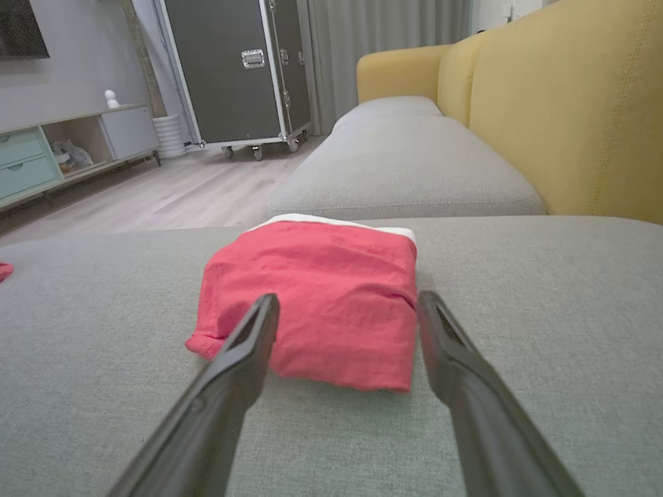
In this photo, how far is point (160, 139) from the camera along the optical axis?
3.195 m

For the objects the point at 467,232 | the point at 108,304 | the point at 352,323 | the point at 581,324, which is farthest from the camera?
the point at 467,232

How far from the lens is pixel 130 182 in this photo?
261.2 centimetres

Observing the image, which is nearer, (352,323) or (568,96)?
(352,323)

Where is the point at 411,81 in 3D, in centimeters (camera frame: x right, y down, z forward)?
(59.4, -124.1, 260.5)

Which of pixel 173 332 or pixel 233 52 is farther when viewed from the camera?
pixel 233 52

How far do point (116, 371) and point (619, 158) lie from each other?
0.695 meters

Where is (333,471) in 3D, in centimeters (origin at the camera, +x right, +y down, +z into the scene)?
(0.1, 11.5, 16.6)

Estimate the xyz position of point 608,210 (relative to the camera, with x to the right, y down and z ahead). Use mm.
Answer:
(456, -64, 542)

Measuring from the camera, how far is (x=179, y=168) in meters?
2.902

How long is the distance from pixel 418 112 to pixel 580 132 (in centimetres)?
128.7

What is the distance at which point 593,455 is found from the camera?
0.157 meters

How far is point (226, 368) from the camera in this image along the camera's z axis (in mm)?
78

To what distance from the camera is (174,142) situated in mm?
3270

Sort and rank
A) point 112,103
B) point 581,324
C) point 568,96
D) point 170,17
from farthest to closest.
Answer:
point 112,103, point 170,17, point 568,96, point 581,324

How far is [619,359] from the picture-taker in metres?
0.205

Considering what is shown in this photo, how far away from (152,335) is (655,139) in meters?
0.691

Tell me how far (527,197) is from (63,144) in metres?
2.917

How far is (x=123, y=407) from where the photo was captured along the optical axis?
21.4cm

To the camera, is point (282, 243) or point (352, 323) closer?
point (352, 323)

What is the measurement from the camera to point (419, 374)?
0.209 meters

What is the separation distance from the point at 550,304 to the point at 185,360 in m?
0.280

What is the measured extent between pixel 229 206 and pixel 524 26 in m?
1.462
